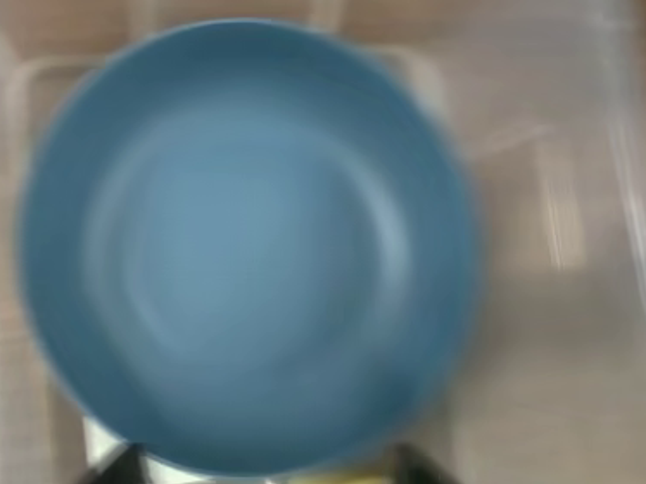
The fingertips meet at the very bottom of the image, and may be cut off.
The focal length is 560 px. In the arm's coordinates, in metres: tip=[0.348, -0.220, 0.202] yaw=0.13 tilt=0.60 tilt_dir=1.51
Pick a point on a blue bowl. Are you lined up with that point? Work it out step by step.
Blue bowl: pixel (249, 234)
Going straight down, the gripper lands at: (220, 387)
Offset right in the image ~ 0.014 m
Offset up in the image ~ 0.078 m
Image right, in the arm's axes = (cos(yaw), sin(yaw)) = (cos(0.13), sin(0.13)) = (0.992, 0.130)
Image up, in the arm's axes = (-sin(yaw), cos(yaw)) = (-0.130, 0.992)
Move = offset right * image right + offset up * image up = 0.014 * (0.992, 0.130) + 0.078 * (-0.130, 0.992) = (0.004, 0.079) m
Goal = tip + move = (0.348, -0.220) + (0.004, 0.079) = (0.352, -0.141) m
Distance to move = sqrt(0.004**2 + 0.079**2) = 0.079 m
Lined up (within 0.02 m)? 0.079 >= 0.02, so no
